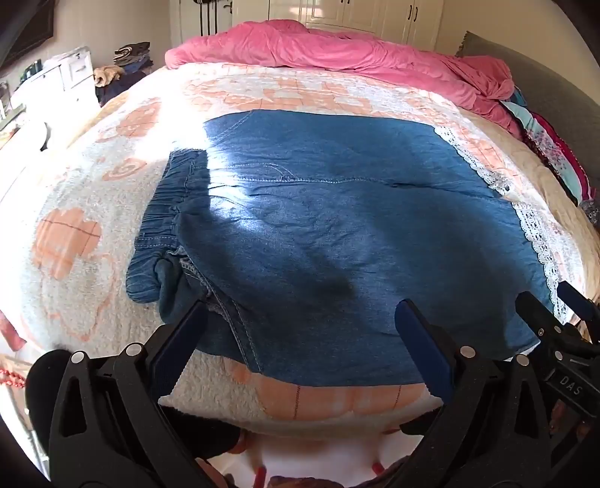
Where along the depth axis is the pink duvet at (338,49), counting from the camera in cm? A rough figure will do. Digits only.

60

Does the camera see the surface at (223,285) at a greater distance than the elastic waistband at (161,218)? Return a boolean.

false

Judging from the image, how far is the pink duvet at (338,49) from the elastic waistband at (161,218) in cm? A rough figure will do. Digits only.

82

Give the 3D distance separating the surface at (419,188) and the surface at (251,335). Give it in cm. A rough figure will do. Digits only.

22

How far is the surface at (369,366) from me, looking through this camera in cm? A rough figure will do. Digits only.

12

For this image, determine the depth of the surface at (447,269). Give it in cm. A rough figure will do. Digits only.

17

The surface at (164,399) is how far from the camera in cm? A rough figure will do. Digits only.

12

